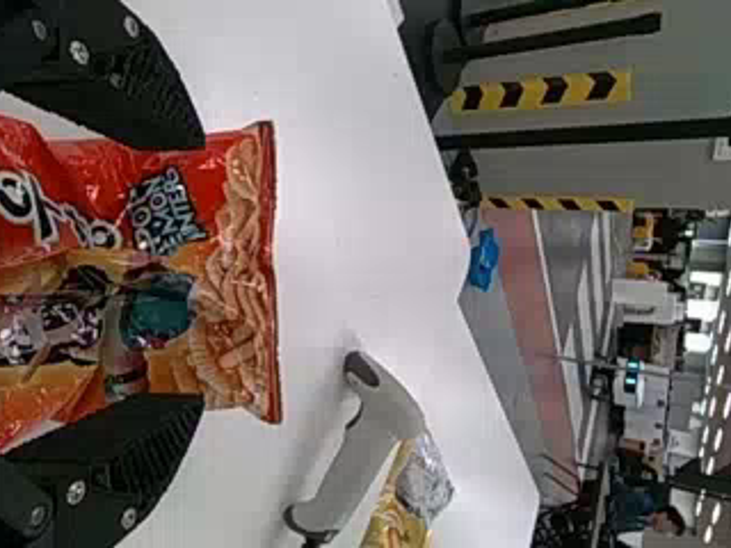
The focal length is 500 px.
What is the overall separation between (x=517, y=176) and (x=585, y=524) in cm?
267.3

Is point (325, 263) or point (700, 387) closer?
point (325, 263)

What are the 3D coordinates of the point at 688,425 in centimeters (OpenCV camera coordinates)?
(588.4, 276.9, 878.0)

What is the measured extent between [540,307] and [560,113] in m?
2.60

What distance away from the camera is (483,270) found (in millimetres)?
2769

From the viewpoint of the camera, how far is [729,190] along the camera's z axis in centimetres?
209.1

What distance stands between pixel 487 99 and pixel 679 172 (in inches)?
35.81

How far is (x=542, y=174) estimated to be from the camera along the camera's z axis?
244.8 centimetres

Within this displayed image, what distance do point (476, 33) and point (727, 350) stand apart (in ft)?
28.03

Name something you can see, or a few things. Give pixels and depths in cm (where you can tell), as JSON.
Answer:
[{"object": "red bag", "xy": [238, 250]}, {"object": "scanner", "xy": [364, 450], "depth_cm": 43.1}]

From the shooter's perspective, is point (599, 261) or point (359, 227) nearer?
point (359, 227)

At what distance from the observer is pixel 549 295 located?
472.6 cm

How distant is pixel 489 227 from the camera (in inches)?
115.79

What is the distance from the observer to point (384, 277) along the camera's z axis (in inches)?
20.95

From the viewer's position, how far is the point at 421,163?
57.7 cm

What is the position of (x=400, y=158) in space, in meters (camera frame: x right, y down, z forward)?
(0.039, -0.125, 0.536)

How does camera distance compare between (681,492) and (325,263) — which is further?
(681,492)

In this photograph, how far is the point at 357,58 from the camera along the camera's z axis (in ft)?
1.49
